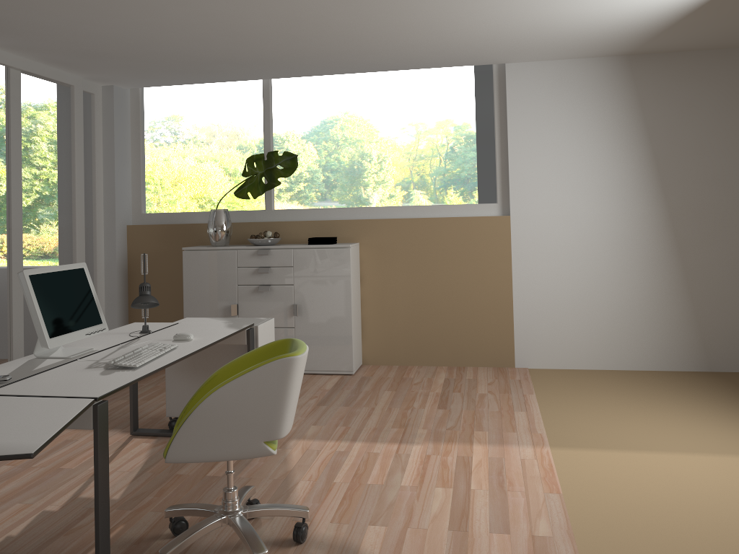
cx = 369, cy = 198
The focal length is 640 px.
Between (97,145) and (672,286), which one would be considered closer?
(672,286)

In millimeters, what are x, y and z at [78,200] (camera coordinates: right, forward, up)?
(-2533, 5525, -21)

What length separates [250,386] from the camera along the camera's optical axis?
243 centimetres

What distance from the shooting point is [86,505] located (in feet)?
9.85

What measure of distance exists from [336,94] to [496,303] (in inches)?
93.5

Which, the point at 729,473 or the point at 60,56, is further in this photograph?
the point at 60,56

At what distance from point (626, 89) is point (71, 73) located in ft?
15.5

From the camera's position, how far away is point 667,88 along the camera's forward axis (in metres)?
5.27

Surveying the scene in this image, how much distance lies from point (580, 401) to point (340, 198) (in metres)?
2.66

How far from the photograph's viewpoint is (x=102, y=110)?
5988mm

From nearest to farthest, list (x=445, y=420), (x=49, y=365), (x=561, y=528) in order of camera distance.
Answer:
(x=561, y=528) → (x=49, y=365) → (x=445, y=420)

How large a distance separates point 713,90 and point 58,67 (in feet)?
17.7

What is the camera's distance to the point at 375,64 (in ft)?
17.8

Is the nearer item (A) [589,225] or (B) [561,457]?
(B) [561,457]

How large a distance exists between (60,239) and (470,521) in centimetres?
410

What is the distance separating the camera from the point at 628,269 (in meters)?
5.30

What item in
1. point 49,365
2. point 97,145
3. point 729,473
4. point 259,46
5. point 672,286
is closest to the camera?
point 49,365

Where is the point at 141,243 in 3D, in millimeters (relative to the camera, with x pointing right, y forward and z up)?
(-2191, 6092, -431)

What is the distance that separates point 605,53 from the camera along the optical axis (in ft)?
17.3

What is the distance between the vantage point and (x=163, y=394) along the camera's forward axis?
16.1ft

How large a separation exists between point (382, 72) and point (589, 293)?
266 cm

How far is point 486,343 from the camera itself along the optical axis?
5.49m

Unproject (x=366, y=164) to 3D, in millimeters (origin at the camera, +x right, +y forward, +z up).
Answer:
(-23, 5827, 316)
